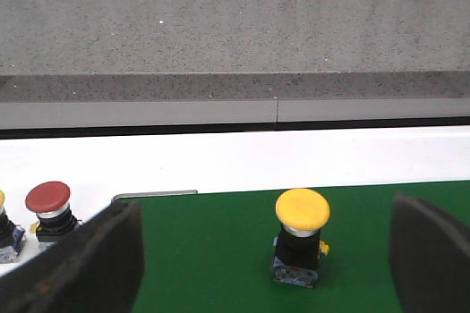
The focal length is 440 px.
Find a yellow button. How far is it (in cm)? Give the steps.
Pixel: (303, 209)
Edges: (276, 209), (329, 209)
Apparent size = 329 - 276 = 53 px
Real size ~ 3.8 cm
Distance = focal length * real size / apparent size = 440 * 3.8 / 53 = 31.5 cm
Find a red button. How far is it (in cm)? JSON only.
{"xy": [47, 196], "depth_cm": 40.2}
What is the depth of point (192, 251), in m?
0.364
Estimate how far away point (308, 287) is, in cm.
34.0
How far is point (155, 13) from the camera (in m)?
0.669
